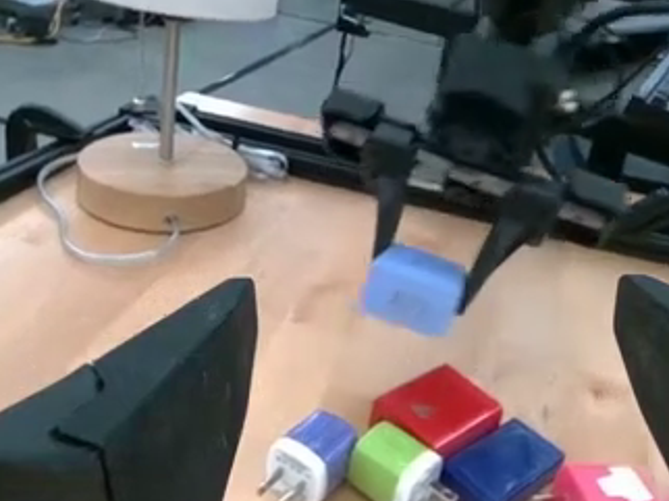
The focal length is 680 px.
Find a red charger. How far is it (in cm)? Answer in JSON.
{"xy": [437, 406], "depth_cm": 35.0}
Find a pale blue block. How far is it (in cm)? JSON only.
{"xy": [414, 285], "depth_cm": 33.8}
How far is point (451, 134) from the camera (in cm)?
38.8
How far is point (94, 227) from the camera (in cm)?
51.3
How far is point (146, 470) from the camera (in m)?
0.068
